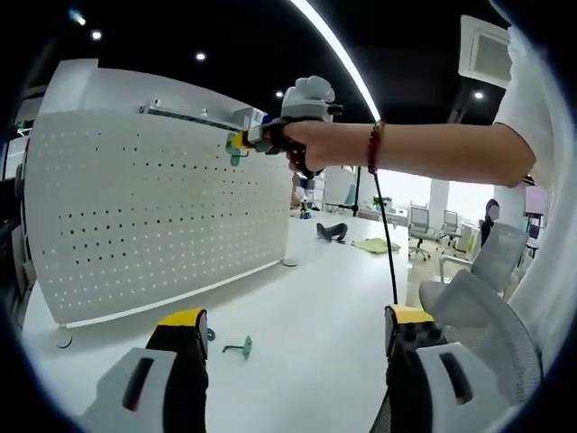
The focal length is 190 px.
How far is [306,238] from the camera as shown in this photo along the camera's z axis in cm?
97.2

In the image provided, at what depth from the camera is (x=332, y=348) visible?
27.0cm

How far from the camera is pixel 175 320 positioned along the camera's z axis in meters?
0.080

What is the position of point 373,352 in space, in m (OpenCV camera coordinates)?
(0.142, 0.230, 0.254)

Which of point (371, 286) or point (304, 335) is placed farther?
point (371, 286)

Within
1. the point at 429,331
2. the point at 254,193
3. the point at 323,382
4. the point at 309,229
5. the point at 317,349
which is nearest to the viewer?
the point at 429,331

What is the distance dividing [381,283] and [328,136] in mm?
491

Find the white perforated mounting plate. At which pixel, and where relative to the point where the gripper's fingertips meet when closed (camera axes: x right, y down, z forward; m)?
(153, 207), offset (-0.248, -0.075, 0.153)

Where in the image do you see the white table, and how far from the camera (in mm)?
[307, 298], 434 mm

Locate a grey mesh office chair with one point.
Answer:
(481,317)

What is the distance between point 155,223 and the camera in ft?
0.936

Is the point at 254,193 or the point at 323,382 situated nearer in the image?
the point at 323,382

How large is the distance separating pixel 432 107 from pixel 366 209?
2.598 meters

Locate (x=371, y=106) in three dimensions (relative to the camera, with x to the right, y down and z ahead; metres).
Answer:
(1.368, -1.962, 2.662)

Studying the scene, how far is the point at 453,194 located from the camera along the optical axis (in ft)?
12.926

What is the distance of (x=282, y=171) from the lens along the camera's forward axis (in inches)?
22.37

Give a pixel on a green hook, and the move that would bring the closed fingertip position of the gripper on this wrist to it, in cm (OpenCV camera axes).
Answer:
(235,155), offset (-12.9, -20.1, 28.6)

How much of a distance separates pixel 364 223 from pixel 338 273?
118.1cm

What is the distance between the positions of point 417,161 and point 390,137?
3.9 cm

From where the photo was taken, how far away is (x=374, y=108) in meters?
2.713

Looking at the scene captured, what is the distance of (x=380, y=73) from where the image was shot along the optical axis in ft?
6.797
